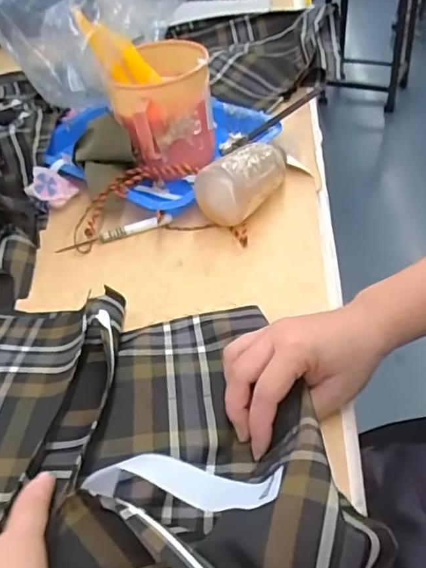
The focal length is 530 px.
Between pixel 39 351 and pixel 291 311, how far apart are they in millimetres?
221

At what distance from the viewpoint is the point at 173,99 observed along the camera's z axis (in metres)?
0.557

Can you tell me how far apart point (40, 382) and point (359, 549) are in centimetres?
26.4

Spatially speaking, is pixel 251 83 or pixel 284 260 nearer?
pixel 284 260

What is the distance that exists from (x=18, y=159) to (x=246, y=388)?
44.4cm

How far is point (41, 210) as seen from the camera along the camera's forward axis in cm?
61.9

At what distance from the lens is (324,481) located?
0.289m

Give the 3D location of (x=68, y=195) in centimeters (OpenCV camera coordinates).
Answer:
(-16.8, -10.3, 61.0)

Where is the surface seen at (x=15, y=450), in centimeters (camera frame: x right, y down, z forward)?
(-14.0, 11.8, 37.3)

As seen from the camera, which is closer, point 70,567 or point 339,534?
point 339,534

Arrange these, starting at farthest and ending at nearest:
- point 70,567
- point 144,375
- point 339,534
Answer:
point 144,375 > point 70,567 > point 339,534

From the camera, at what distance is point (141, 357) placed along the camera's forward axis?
43.6 cm

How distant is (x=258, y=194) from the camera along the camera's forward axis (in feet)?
1.757

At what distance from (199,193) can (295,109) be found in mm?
195

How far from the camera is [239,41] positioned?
88.0 centimetres

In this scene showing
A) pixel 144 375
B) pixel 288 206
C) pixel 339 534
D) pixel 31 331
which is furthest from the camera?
pixel 288 206

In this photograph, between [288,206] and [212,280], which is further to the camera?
[288,206]

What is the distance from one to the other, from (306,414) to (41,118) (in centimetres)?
56.1

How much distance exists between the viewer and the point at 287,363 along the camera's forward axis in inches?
13.91

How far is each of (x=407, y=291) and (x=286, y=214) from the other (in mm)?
201

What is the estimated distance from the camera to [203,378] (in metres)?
0.417

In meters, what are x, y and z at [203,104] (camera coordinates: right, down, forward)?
(-0.011, -0.197, 0.579)

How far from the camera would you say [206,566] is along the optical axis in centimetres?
26.6
